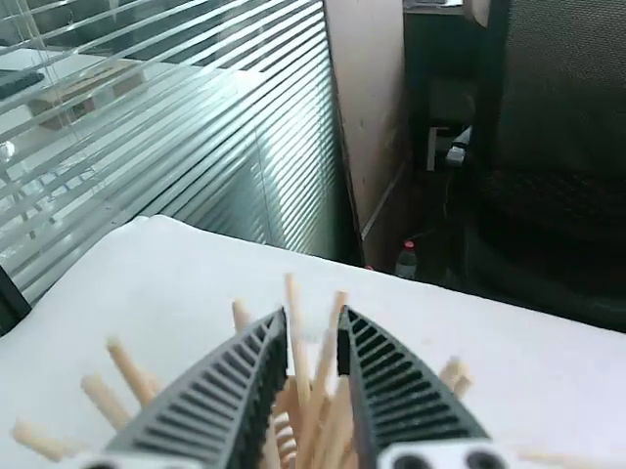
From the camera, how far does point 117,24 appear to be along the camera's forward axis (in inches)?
19.73

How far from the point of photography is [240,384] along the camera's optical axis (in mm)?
95

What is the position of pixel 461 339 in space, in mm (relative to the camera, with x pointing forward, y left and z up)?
(362, -128, -89)

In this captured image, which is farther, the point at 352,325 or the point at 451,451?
the point at 352,325

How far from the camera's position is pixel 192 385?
93 millimetres

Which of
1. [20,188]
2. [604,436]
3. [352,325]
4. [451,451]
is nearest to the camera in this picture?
[451,451]

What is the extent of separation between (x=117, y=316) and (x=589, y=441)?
378 millimetres

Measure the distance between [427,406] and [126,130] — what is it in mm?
531

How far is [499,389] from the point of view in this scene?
334 millimetres

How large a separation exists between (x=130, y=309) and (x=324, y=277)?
0.580 feet

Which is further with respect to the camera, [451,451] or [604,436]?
[604,436]

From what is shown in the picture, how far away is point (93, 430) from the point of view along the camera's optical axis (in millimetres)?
328

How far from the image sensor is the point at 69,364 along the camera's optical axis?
0.363 metres

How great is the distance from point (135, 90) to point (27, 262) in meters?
0.233

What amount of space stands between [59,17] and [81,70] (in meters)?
0.054

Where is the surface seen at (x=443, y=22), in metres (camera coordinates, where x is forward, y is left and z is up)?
(1.298, -0.407, 0.601)

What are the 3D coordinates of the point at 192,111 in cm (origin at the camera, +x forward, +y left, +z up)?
(62.5, 15.6, 16.6)

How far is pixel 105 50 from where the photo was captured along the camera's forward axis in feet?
1.618

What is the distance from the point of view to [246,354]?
104mm

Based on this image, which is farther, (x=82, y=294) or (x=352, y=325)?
(x=82, y=294)

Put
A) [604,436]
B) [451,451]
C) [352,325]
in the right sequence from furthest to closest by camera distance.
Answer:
[604,436] → [352,325] → [451,451]

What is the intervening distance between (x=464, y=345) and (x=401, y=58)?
1.048 m

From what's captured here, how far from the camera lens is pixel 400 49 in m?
1.210
